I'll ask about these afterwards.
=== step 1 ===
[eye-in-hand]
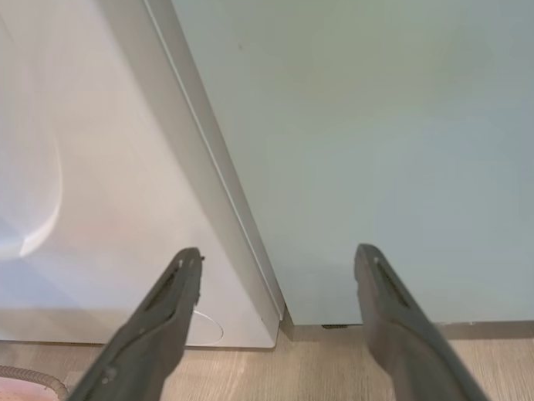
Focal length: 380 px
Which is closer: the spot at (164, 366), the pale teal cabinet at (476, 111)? Closer: the spot at (164, 366)
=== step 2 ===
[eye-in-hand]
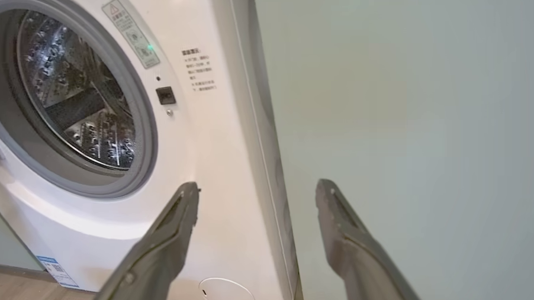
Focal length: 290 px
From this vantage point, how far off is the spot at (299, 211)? It's 41.2 cm away.
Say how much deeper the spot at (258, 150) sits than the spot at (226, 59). 6.7 cm behind.
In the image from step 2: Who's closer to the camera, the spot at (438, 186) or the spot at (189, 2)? It's the spot at (189, 2).
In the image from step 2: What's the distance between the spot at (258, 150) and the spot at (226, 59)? 12.4 cm
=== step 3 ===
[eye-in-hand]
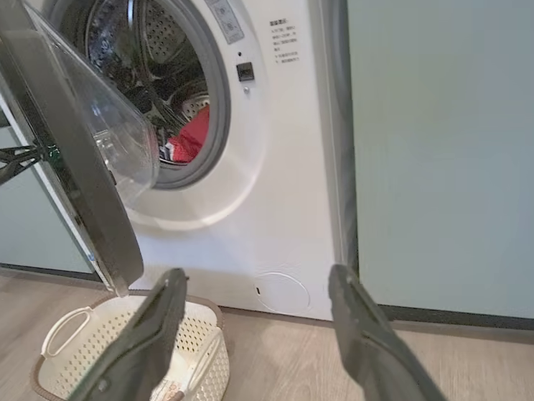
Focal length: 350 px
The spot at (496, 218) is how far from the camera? The depth is 47.8 cm.
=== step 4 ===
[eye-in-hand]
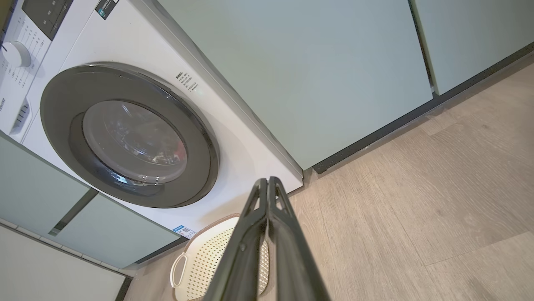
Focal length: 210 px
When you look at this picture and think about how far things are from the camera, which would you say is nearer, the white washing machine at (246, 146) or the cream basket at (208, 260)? The nearer one is the white washing machine.
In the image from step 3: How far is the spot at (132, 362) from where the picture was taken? I'd say 6.7 cm.
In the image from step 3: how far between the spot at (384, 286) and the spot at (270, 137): Somewhere around 31.9 cm.
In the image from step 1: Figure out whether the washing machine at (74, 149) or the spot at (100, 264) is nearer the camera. The washing machine at (74, 149) is in front.
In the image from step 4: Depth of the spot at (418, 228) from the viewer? It's about 45.6 cm away.
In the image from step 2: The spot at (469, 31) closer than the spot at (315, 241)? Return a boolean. True
